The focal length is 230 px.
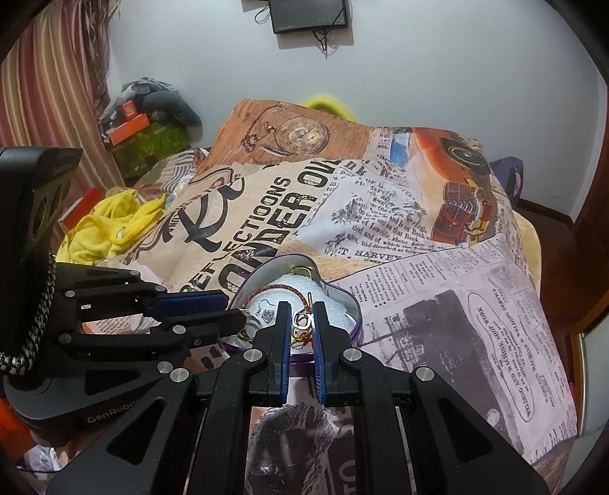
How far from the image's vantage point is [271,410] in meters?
0.134

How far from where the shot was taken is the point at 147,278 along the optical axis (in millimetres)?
205

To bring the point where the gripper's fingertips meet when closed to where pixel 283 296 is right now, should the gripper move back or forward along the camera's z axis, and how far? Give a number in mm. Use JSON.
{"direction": "forward", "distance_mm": 56}

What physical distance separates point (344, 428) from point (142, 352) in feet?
0.408

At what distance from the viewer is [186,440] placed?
4.8 cm

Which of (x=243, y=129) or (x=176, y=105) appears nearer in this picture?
(x=243, y=129)

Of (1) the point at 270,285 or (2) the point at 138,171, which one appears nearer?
(1) the point at 270,285

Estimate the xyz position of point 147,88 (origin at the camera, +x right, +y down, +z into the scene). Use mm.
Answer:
(-1027, -1122, 1079)

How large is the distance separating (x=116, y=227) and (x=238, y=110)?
1.531 feet

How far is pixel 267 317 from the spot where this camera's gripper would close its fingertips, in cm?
5.0

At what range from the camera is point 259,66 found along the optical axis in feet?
3.456

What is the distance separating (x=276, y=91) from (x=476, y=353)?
4.841 ft

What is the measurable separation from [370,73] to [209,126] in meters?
1.134

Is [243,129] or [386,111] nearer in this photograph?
[243,129]

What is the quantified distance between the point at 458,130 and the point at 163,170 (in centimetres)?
158.5

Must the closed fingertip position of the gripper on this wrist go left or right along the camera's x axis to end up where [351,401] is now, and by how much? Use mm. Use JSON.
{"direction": "right", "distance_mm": 17}

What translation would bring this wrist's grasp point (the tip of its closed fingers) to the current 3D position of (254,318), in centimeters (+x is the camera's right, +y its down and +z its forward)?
(-3.3, 1.4, 4.4)

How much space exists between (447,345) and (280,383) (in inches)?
5.64

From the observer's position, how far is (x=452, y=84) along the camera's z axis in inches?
31.22

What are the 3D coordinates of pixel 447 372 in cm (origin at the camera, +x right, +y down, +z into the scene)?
(10.8, 8.7, 12.7)

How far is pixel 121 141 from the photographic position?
1.087 metres

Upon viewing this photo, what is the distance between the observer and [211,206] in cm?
29.8

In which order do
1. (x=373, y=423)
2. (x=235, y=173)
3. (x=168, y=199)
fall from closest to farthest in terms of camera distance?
1. (x=373, y=423)
2. (x=235, y=173)
3. (x=168, y=199)

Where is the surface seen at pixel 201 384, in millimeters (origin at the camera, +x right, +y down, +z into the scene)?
(-32, 45, 67)

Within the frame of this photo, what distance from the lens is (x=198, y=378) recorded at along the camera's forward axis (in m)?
0.069

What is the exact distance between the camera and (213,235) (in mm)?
276

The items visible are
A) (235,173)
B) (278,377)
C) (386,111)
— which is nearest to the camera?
(278,377)
